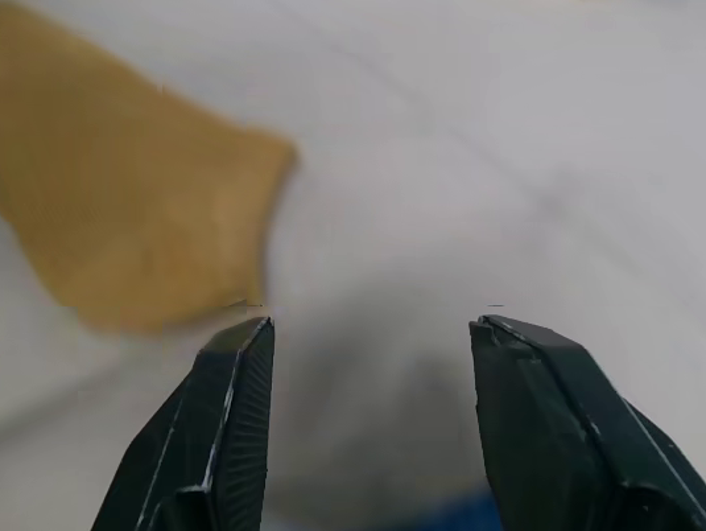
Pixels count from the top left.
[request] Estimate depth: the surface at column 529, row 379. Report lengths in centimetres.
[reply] 7.2
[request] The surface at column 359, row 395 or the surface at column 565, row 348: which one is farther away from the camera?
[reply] surface at column 359, row 395
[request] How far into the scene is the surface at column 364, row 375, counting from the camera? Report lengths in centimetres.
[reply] 14.2
